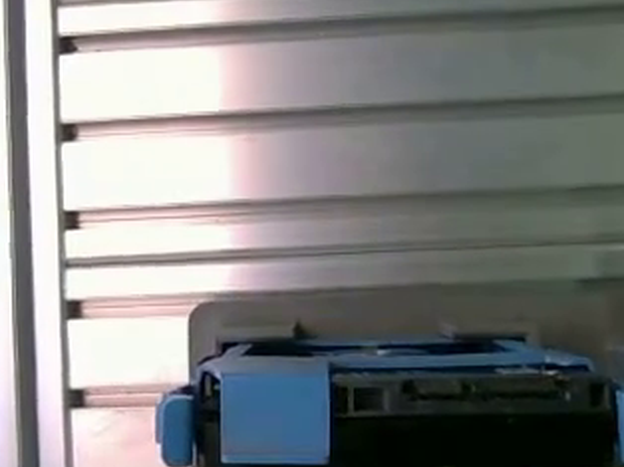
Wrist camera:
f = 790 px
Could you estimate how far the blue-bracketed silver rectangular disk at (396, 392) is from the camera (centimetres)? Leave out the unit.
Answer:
19
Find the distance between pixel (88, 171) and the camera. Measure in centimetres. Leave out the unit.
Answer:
35
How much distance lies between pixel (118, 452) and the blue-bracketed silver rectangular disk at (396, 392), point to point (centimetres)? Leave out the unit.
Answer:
20
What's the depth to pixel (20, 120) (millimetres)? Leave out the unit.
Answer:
356
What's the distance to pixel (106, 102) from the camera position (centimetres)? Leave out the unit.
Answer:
35
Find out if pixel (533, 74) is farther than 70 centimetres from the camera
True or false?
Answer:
false
